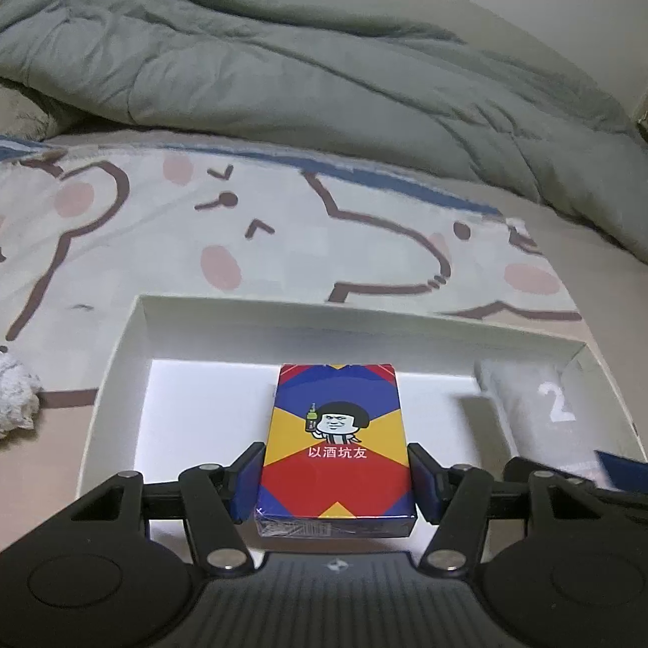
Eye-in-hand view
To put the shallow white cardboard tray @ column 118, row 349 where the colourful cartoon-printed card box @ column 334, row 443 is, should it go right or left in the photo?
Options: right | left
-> right
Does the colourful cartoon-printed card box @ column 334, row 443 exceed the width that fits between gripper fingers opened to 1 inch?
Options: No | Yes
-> Yes
